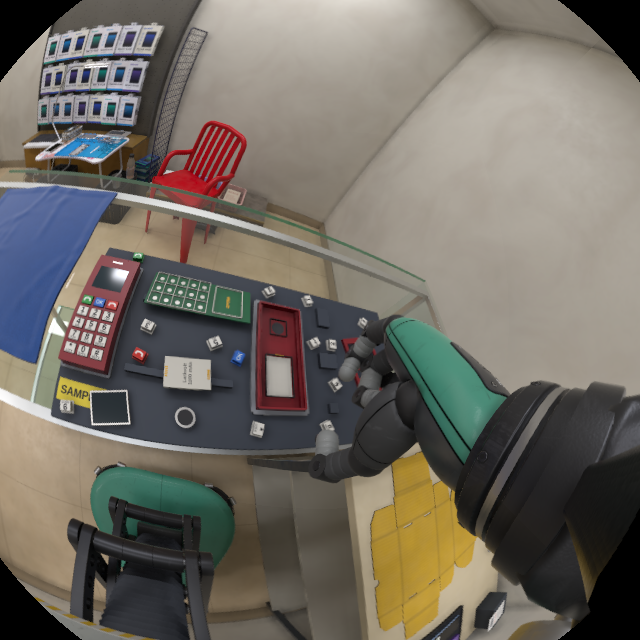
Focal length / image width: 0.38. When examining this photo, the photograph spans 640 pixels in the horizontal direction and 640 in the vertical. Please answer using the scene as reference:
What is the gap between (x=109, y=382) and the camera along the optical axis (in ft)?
0.581

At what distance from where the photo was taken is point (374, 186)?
1.561 metres

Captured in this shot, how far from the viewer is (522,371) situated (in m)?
0.598

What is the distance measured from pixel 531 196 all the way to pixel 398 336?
41.24 inches

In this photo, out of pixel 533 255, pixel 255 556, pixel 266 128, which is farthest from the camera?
pixel 266 128

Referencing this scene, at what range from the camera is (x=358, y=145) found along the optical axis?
152.4cm

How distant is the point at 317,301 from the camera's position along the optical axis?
393 mm

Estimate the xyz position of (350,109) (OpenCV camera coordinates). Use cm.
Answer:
(22.0, -151.9, 125.6)

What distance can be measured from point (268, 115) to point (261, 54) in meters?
0.494

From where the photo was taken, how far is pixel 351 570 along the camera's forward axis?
1.510 feet

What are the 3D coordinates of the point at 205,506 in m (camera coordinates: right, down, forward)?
(-0.393, 0.641, 0.584)

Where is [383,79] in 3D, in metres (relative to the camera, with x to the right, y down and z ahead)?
(0.443, -1.679, 1.031)

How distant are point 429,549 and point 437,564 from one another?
0.234 feet

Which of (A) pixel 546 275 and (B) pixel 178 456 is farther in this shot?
(B) pixel 178 456

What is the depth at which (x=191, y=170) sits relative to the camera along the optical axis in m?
1.125

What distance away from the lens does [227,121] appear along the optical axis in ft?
4.026

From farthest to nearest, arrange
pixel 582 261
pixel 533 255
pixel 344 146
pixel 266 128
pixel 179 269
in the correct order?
pixel 344 146 > pixel 266 128 > pixel 533 255 > pixel 582 261 > pixel 179 269

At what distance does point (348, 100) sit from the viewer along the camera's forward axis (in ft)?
3.911

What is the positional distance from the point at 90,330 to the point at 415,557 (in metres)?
0.685

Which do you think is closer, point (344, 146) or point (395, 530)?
point (395, 530)

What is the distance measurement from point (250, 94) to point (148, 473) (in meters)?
2.133

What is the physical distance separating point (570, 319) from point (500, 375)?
325 millimetres
